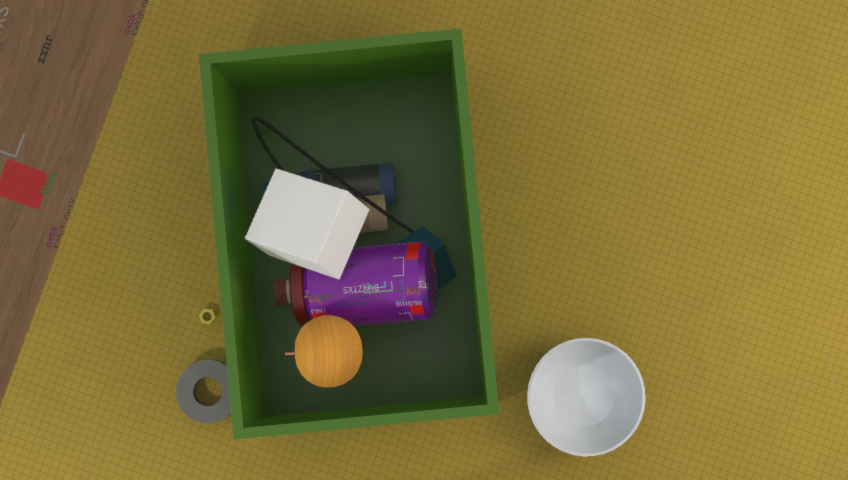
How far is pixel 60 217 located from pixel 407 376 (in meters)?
0.986

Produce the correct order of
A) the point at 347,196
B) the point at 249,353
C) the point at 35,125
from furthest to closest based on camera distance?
the point at 35,125, the point at 249,353, the point at 347,196

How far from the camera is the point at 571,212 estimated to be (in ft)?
6.283

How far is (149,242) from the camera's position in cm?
192.0

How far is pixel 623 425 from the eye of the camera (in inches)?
74.00

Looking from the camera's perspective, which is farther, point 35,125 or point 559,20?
point 35,125

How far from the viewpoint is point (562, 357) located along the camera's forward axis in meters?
1.889

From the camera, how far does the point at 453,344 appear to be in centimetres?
190.7

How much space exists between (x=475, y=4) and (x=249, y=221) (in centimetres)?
34.8

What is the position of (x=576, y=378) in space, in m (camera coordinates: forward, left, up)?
(1.902, -0.167, -0.152)

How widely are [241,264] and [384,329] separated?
19.3 cm

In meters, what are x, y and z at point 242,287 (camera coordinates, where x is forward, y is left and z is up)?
(1.796, 0.188, -0.049)

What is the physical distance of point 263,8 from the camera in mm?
1932

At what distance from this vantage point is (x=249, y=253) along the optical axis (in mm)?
1892

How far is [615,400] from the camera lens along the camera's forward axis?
1898mm

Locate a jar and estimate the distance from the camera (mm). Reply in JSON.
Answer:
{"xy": [370, 286], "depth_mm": 1720}

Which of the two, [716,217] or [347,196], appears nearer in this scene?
[347,196]

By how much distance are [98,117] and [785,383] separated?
126.3 cm
